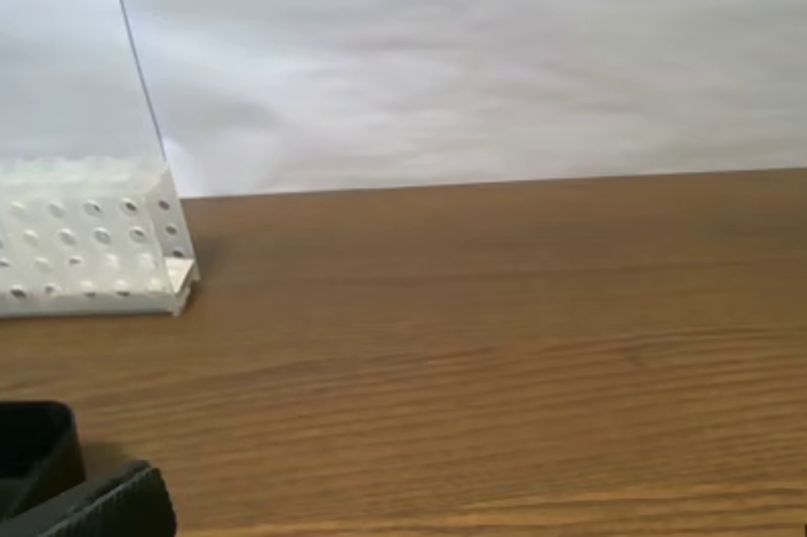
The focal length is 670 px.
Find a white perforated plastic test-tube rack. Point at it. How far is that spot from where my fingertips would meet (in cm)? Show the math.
Where the fingertips would meet: at (491, 504), depth ≈ 9.9 cm
White perforated plastic test-tube rack: at (21, 236), depth ≈ 41.9 cm
Ahead = object depth - fingertip depth = 41.9 - 9.9 = 32.0 cm
Right of the fingertips ≈ -29.8 cm
Down from the fingertips ≈ -7.1 cm
Total distance = √(ahead² + right² + down²) = √(32.0² + (-29.8)² + (-7.1)²) = 44.3 cm
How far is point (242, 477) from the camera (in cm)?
32.7
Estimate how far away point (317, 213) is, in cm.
58.0
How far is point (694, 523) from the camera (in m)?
0.301
